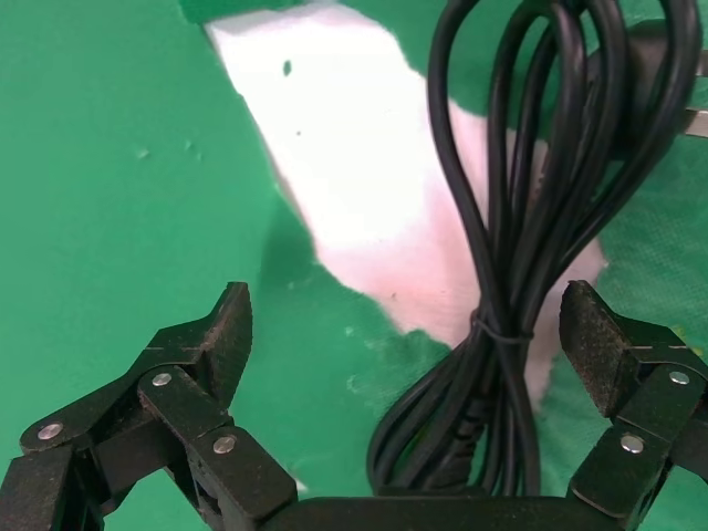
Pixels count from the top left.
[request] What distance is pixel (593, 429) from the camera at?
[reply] 17.0 cm
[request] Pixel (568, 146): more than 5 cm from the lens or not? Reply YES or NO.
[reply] YES
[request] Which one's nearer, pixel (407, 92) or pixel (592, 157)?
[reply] pixel (592, 157)
